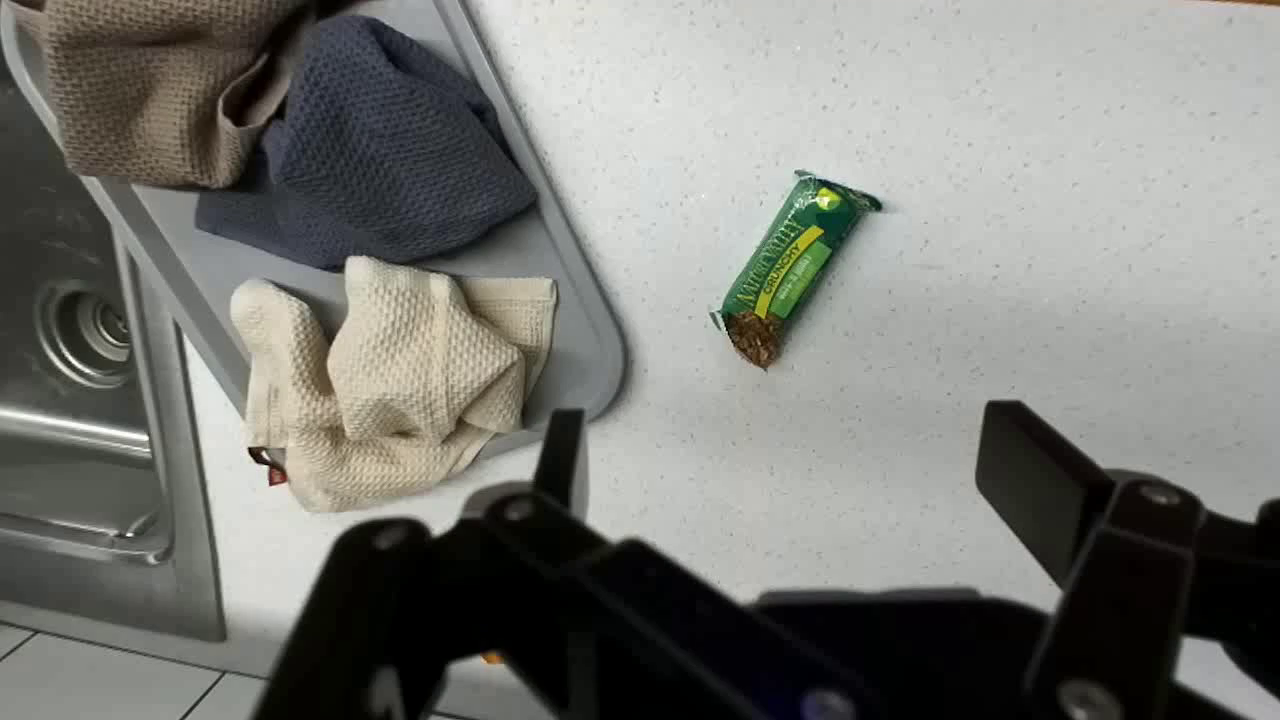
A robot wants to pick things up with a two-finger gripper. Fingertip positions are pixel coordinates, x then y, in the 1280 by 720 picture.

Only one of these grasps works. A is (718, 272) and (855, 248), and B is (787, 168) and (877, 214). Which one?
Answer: A

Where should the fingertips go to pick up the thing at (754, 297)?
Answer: [[742, 239], [824, 289]]

